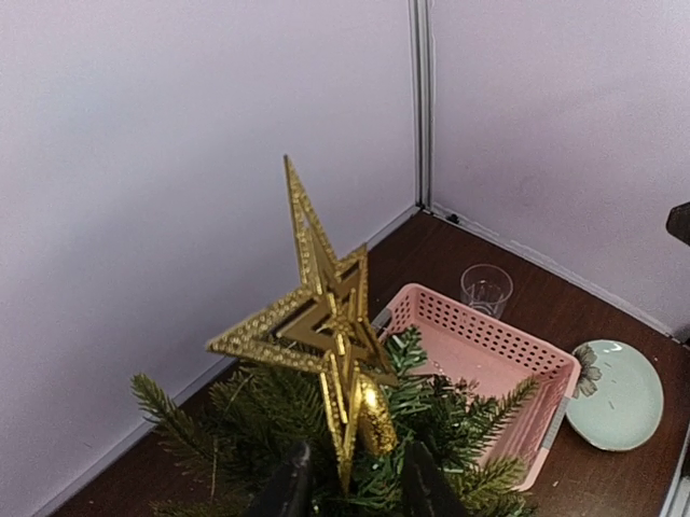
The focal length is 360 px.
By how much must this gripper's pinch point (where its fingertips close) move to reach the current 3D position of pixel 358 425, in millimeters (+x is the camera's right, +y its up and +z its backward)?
(0, 6, -10)

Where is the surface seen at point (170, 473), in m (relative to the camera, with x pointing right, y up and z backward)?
(-0.284, -0.316, -0.452)

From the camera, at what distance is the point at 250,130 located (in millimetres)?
467

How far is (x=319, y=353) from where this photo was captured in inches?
3.72

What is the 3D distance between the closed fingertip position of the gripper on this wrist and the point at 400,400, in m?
0.060

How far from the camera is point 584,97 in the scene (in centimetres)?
46.3

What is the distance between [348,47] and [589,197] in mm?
495

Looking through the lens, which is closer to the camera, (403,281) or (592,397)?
(592,397)

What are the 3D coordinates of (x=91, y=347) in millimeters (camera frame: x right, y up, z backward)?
(-369, -109, -409)

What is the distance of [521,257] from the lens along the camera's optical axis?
69.3cm

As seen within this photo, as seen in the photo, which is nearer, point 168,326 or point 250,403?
point 250,403

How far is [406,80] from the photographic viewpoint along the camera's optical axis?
2.128 ft

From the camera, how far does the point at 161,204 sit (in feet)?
1.367

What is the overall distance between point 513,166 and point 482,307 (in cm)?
31.1

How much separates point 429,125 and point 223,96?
46.6cm

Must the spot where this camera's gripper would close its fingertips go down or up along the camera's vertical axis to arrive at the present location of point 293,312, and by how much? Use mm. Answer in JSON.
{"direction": "up", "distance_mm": 42}

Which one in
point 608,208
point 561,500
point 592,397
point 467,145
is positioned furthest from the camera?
point 467,145

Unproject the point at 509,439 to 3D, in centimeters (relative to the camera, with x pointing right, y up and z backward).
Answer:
(21.8, -23.9, -44.0)

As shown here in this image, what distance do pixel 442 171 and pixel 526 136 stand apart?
9.22 inches

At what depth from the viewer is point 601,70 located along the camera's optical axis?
0.416 meters

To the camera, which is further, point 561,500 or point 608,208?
point 608,208

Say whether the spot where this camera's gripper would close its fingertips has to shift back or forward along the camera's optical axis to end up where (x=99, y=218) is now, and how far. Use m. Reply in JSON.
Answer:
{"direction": "forward", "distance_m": 0.266}

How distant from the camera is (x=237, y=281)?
571 millimetres

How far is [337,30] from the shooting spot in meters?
0.483

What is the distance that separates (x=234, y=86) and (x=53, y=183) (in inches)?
10.08

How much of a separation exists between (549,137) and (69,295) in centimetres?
78.1

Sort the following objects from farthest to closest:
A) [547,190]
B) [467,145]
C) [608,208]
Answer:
[467,145] > [547,190] > [608,208]
